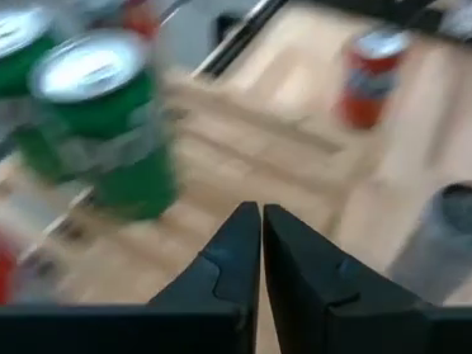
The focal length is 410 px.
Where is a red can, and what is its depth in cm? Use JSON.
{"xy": [376, 50], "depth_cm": 47.8}
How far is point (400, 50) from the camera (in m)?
0.476
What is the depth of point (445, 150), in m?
0.530
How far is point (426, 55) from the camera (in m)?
0.653
